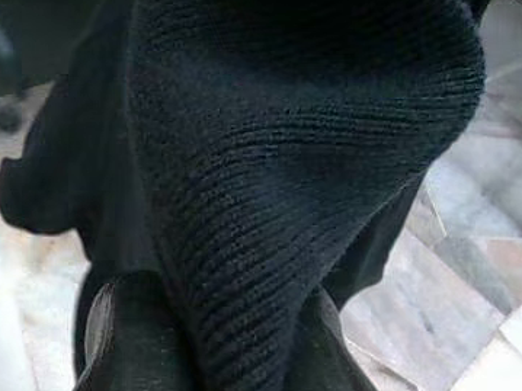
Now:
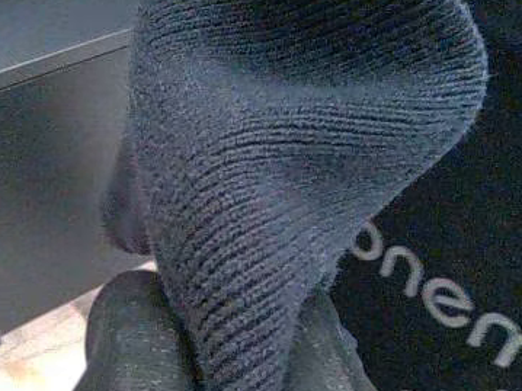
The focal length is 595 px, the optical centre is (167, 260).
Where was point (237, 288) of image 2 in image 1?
moved
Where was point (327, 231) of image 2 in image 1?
on the gripper
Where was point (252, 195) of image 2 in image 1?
moved
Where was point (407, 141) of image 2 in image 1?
on the gripper
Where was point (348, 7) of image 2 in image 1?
on the gripper
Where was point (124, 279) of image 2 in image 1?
on the gripper
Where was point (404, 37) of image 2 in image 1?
on the gripper
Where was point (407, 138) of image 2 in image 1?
on the gripper
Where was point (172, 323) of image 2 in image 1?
on the gripper
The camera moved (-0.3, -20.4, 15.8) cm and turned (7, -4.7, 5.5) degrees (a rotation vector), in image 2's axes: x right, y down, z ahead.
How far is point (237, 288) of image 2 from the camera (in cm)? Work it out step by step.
Same point in image 1: it moved, so can't triangulate
Estimated depth ≈ 6.3 cm
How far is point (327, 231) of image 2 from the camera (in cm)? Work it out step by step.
Same point in image 1: it moves with the camera, so can't triangulate
Estimated depth ≈ 7.2 cm
